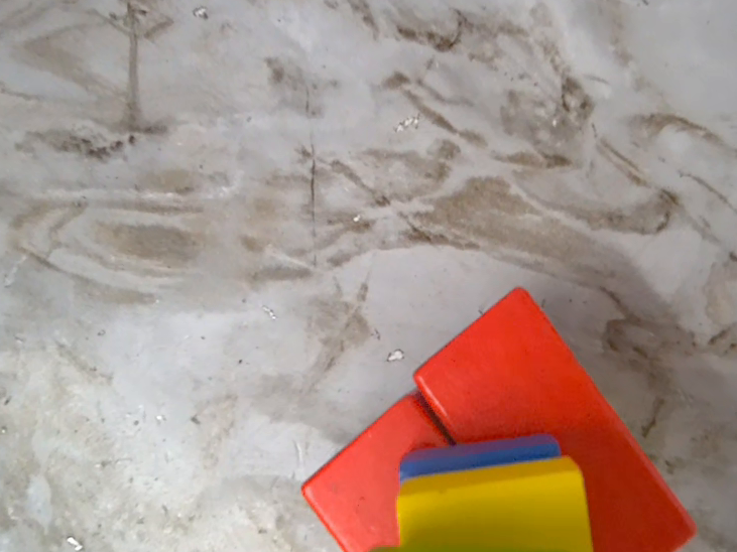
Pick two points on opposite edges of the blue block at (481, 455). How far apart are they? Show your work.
Physical size ≈ 2.9 cm
Edge pixels: (400, 467), (557, 444)
Apparent size = sqrt((557 - 400)^2 + (467 - 444)^2) = 159 px
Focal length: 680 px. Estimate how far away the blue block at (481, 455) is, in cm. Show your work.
Depth = focal length * physical size / apparent size = 680 * 2.9 / 159 = 12.4 cm
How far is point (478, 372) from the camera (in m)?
0.139
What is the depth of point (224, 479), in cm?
18.5
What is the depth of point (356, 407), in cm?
18.4
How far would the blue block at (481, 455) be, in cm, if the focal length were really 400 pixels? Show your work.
Depth = focal length * physical size / apparent size = 400 * 2.9 / 159 = 7.3 cm
